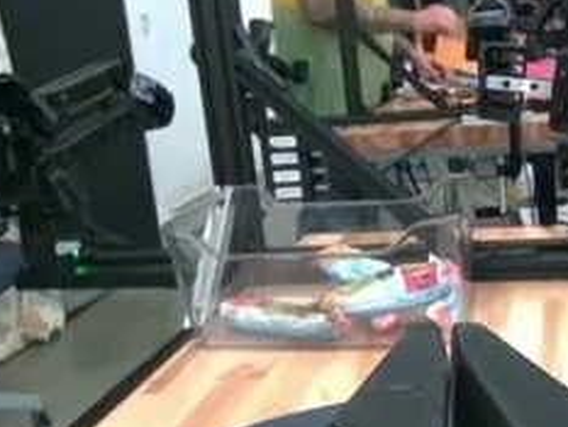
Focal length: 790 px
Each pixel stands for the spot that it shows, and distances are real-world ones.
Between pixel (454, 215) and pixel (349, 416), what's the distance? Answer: 62.3 cm
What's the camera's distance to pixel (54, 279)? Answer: 92.1 cm
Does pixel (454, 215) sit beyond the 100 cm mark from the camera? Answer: no
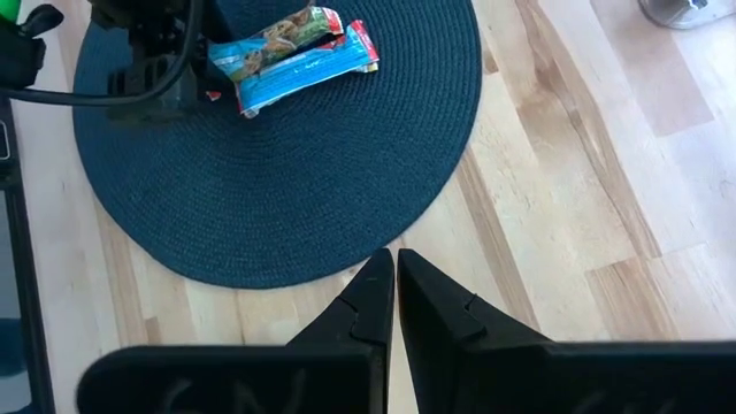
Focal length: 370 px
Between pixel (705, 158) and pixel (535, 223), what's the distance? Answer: 13.2 cm
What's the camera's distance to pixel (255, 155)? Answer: 32.4 cm
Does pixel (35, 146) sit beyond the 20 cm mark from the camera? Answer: yes
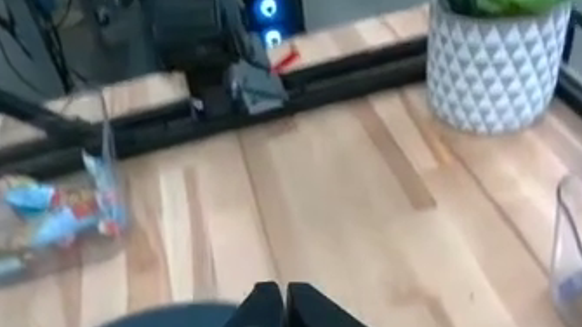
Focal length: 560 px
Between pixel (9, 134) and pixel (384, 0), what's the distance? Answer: 234.0 cm
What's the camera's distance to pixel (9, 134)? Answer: 68.1 cm
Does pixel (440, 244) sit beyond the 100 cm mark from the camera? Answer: no
